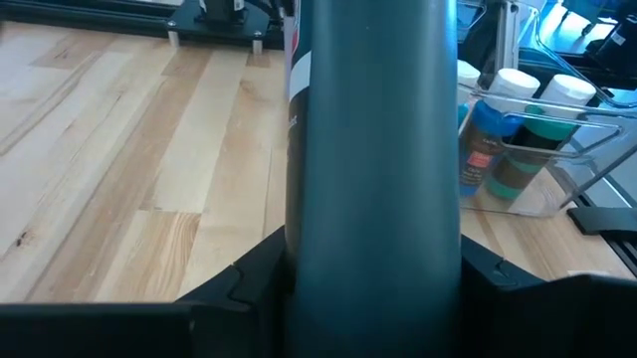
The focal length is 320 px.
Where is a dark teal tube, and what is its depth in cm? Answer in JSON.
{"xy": [376, 294], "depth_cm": 6.6}
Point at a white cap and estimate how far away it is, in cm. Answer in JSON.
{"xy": [468, 71], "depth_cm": 21.0}
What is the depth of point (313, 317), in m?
0.070
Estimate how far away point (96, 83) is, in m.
0.331
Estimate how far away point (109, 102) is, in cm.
31.0
